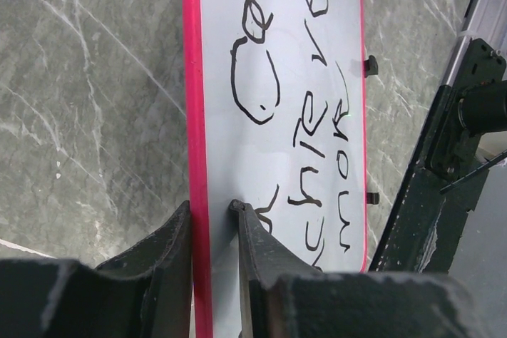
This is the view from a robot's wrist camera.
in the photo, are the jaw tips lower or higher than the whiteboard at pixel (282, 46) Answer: Lower
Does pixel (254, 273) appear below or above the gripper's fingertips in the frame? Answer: Below
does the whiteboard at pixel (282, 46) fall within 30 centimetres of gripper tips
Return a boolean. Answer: True
